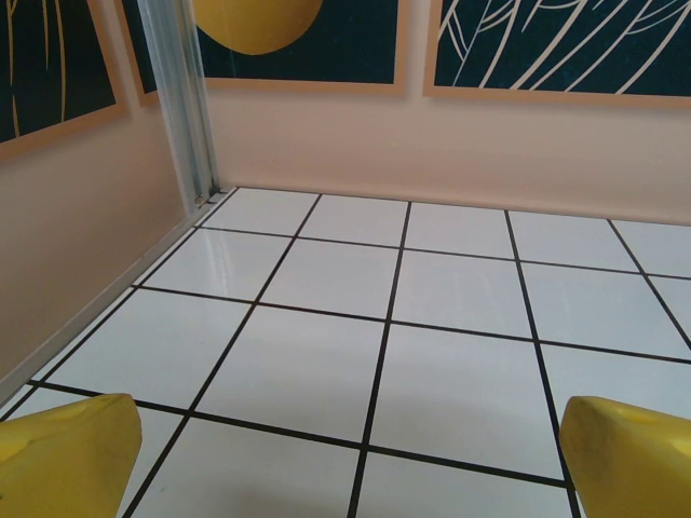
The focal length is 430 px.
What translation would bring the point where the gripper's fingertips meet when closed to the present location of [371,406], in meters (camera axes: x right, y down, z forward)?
(0.015, 0.048, 0.149)

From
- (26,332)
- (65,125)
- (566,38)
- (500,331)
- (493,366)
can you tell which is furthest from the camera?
(566,38)

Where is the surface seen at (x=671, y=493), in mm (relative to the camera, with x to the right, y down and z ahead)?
(50, 35, 65)

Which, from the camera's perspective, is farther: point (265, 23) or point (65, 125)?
point (265, 23)

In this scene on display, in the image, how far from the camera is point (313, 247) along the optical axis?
38.7 cm

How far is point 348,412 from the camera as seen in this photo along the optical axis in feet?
0.782

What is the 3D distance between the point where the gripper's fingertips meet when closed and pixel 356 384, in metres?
0.166

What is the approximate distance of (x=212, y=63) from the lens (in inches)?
18.81

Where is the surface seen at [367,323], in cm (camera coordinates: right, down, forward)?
(1.7, 4.3, 30.1)

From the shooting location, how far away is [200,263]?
1.205 ft

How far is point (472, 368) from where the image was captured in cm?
26.5

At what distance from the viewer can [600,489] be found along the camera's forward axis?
0.081 m

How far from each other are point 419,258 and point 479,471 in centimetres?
19.4

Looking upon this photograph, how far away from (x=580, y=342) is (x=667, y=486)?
0.244 meters

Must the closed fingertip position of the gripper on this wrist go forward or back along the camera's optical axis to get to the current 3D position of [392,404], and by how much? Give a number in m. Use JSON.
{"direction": "forward", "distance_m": 0.149}

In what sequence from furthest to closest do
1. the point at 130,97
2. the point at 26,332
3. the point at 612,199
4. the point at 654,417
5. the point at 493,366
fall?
the point at 612,199 → the point at 130,97 → the point at 26,332 → the point at 493,366 → the point at 654,417

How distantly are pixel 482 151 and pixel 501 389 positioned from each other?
0.295 metres

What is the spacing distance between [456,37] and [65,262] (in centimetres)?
41.3

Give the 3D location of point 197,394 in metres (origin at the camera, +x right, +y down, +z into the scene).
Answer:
(-0.086, 0.078, 0.250)

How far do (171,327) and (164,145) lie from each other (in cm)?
27.1

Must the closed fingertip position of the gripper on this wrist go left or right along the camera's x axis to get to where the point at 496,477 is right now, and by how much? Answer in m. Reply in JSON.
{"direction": "right", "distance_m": 0.073}

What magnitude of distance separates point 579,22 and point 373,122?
213mm

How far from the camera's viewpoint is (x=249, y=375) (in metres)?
0.262

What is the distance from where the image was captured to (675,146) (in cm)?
42.1

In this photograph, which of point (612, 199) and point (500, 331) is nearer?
point (500, 331)

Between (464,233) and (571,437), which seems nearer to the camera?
(571,437)

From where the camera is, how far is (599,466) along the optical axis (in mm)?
81
